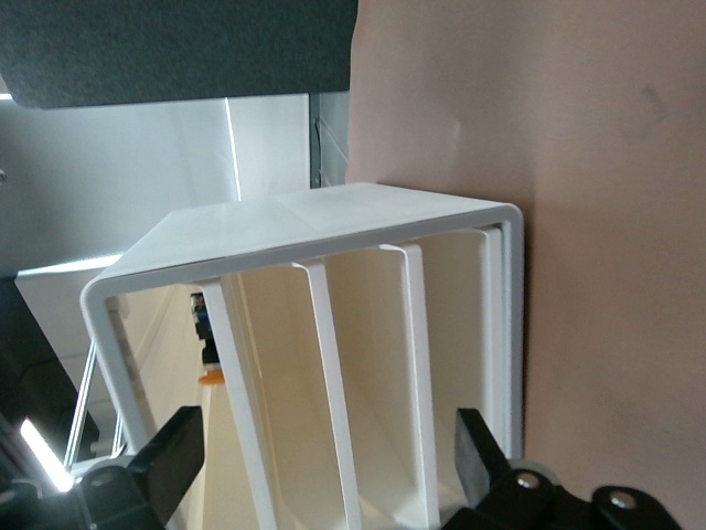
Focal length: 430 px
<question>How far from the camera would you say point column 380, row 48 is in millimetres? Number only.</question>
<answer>529</answer>
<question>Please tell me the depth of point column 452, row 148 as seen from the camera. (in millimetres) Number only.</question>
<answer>402</answer>
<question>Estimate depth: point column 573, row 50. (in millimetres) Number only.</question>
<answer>253</answer>
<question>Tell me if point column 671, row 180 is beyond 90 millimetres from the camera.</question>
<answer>yes</answer>
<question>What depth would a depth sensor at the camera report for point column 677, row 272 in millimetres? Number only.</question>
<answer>212</answer>
